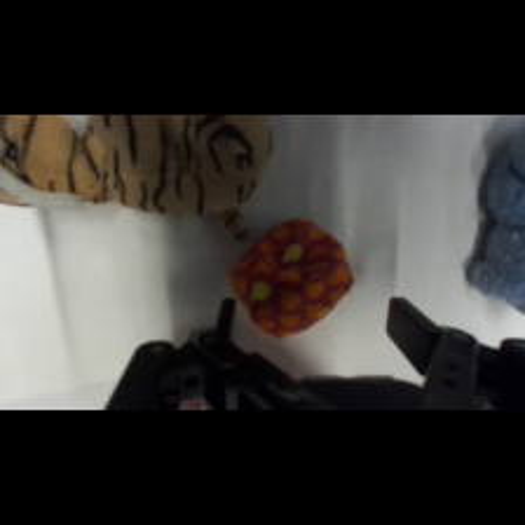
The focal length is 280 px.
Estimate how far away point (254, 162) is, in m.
0.117
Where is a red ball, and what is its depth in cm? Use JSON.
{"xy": [291, 277], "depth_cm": 15.1}
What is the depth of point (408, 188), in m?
0.194
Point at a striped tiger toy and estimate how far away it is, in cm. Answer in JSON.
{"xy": [141, 158], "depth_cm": 12.0}
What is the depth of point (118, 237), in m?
0.180
